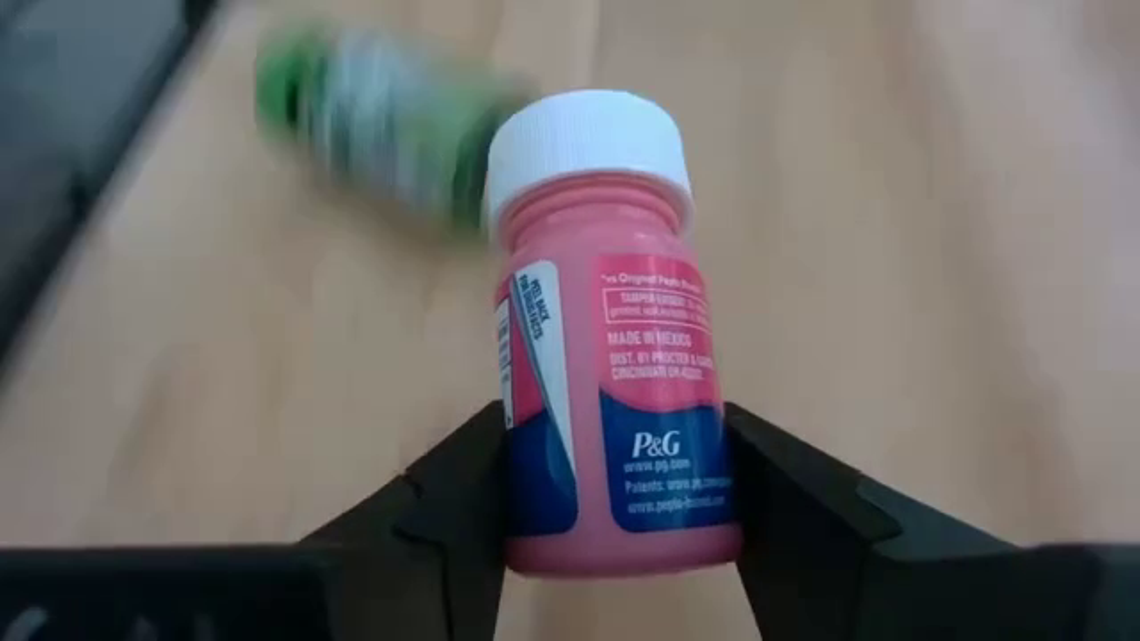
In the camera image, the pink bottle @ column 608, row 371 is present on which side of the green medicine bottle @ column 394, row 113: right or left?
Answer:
Right.
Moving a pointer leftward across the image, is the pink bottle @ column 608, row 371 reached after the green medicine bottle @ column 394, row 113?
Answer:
No.
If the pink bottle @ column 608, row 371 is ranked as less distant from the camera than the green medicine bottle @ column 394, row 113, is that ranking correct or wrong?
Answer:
Correct.
